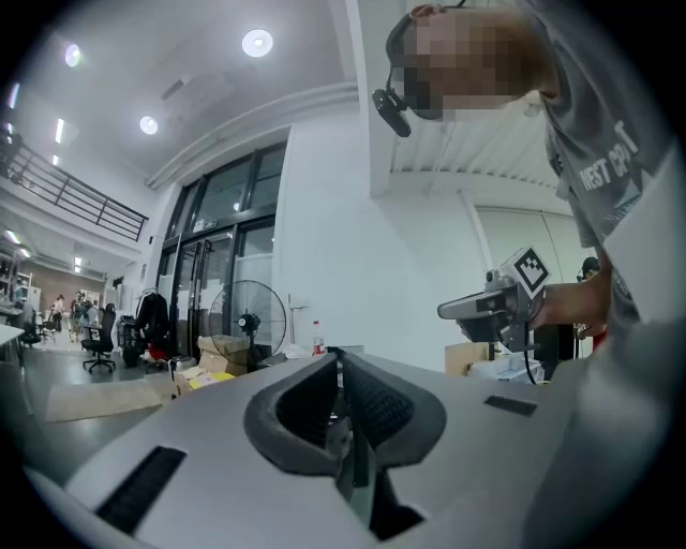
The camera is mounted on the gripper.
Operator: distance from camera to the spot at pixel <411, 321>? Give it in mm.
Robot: Roughly 1417 mm
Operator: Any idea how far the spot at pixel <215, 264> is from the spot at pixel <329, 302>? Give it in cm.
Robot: Roughly 216.0 cm
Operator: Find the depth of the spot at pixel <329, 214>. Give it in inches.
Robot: Roughly 69.6 in
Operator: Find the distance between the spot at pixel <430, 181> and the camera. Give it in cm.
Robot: Roughly 157.8 cm
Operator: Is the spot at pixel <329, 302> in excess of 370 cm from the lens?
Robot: No
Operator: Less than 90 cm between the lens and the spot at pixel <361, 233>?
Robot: No
